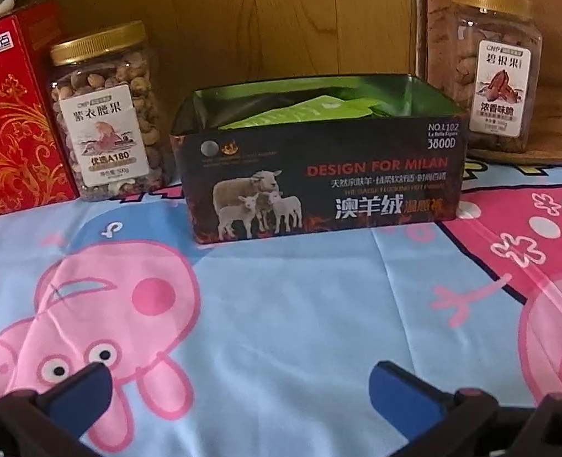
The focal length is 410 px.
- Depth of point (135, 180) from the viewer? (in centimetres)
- 35.1 centimetres.
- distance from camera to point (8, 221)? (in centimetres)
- I'd estimate 34.0 centimetres.
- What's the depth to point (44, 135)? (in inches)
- Roughly 12.6 inches.
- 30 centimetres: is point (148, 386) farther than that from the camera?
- No.
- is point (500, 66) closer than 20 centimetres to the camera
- No.
